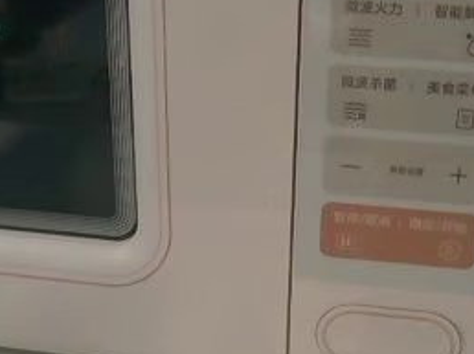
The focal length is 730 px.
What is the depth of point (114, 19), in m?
0.264
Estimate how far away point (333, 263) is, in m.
0.281
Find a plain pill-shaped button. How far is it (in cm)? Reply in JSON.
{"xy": [392, 338], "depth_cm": 28.9}
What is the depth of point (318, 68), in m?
0.255
